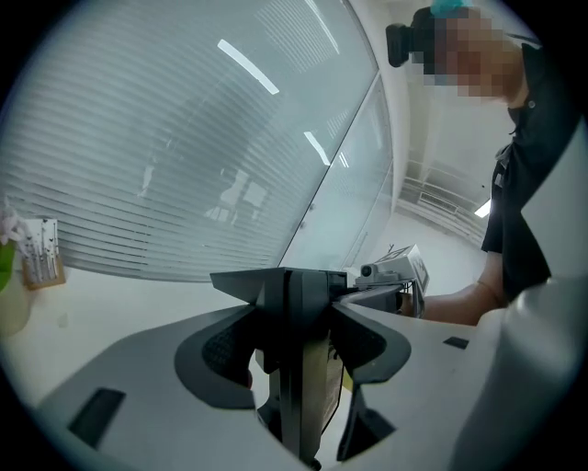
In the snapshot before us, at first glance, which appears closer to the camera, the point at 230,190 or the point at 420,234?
the point at 230,190

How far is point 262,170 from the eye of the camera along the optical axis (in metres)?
0.416

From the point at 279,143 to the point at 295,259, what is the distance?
55.2 cm

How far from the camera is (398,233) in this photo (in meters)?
2.366

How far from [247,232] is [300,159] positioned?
13.53 inches

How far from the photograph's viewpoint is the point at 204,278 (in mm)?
428

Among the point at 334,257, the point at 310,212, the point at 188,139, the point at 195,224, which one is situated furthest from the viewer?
the point at 334,257

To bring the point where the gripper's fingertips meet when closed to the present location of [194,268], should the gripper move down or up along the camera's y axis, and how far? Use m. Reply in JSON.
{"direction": "down", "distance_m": 0.046}

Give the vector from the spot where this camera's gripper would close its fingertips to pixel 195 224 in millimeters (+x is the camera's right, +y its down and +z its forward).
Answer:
(-288, -92, 234)

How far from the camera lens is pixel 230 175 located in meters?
0.356

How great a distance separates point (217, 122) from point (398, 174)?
2340 millimetres

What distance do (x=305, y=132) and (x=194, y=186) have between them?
1.405ft

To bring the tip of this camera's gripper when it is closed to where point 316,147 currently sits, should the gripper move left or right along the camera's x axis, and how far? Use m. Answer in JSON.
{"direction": "right", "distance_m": 0.086}

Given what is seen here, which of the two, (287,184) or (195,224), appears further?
(287,184)

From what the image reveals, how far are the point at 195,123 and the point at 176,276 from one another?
1.421 ft

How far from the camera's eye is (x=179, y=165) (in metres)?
0.254

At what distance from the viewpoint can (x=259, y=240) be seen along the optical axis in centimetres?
53.4

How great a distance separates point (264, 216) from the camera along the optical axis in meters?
0.501

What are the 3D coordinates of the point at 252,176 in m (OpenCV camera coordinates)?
(-0.130, -0.192, 0.402)

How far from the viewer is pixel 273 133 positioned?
0.379m

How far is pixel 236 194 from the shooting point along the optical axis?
0.395 meters

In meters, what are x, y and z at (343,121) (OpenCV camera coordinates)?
(0.243, -0.573, 0.546)

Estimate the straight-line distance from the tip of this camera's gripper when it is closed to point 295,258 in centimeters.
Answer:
63.1

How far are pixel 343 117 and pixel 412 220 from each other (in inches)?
107.31

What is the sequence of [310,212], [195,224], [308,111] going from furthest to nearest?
1. [310,212]
2. [308,111]
3. [195,224]

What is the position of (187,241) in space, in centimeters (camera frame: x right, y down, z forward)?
(-30.8, 1.1, 34.6)

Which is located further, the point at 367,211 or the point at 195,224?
the point at 367,211
